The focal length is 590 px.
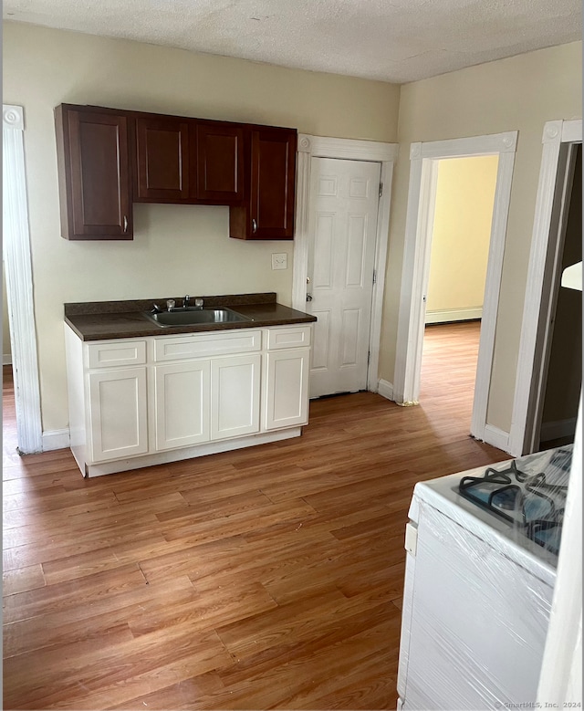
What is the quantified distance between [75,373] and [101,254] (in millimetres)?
798

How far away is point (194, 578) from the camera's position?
2654 millimetres

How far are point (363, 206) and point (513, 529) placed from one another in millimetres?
3784

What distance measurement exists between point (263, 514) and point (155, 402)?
968 mm

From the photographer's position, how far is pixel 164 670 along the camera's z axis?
2.13 metres

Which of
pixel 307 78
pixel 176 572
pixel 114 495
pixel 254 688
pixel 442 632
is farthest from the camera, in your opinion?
pixel 307 78

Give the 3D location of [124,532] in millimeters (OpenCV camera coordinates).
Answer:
(-852, 901, 3002)

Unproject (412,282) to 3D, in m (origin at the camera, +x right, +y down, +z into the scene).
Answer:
(0.97, -0.59, 4.74)

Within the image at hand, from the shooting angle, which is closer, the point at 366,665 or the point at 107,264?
the point at 366,665

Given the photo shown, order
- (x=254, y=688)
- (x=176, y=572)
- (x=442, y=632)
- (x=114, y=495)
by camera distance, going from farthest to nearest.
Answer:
1. (x=114, y=495)
2. (x=176, y=572)
3. (x=254, y=688)
4. (x=442, y=632)

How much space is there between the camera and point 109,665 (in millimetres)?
2145

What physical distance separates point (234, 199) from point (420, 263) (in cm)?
168

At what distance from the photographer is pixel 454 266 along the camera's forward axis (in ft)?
27.6

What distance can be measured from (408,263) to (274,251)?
1118mm

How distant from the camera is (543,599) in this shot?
4.36 feet

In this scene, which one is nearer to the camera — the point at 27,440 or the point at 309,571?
the point at 309,571

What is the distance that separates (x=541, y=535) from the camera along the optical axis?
4.66ft

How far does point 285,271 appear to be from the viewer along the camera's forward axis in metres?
4.53

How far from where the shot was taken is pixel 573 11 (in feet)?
9.37

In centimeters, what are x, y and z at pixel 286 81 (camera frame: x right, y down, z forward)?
(-4, -195, 420)

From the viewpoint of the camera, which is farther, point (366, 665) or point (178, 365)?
point (178, 365)

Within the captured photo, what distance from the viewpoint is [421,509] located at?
1.68m

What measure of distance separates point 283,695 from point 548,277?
2854 mm
